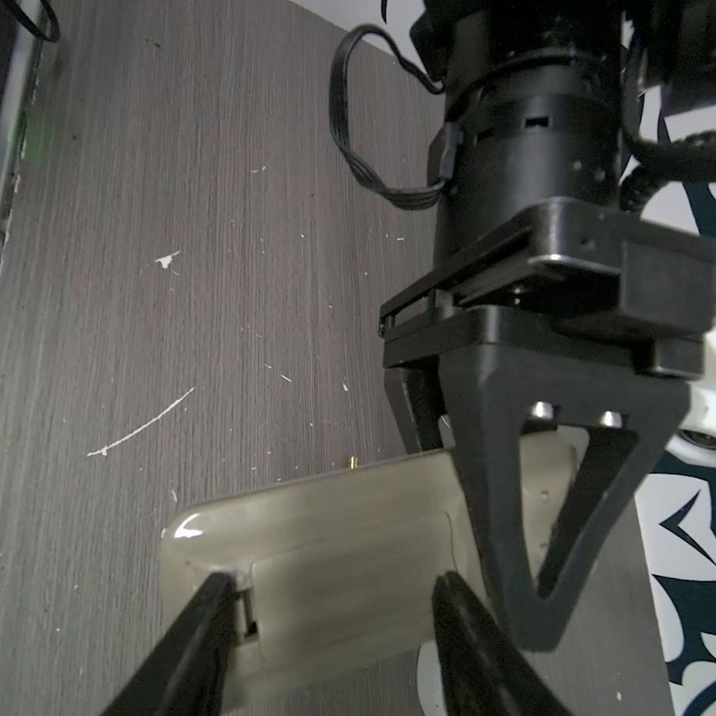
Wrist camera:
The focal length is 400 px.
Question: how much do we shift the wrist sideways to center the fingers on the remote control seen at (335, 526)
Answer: Right 0.1cm.

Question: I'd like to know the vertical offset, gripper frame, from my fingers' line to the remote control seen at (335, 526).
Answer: Up 0.4cm.

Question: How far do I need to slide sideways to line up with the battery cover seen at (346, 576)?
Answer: Right 0.4cm.

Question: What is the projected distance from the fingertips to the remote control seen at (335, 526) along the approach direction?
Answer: 1.5cm.

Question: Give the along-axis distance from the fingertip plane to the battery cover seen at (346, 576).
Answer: 0.7cm.

